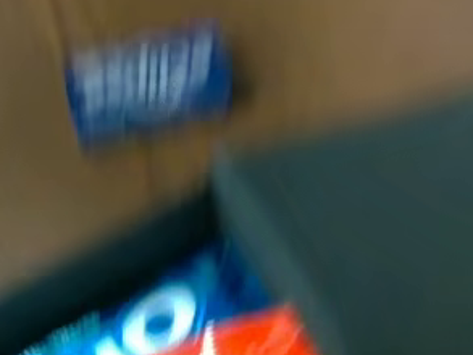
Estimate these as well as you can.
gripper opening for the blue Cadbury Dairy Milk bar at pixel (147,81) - 42mm
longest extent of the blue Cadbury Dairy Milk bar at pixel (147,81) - 76mm
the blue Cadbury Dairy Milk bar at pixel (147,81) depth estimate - 242mm
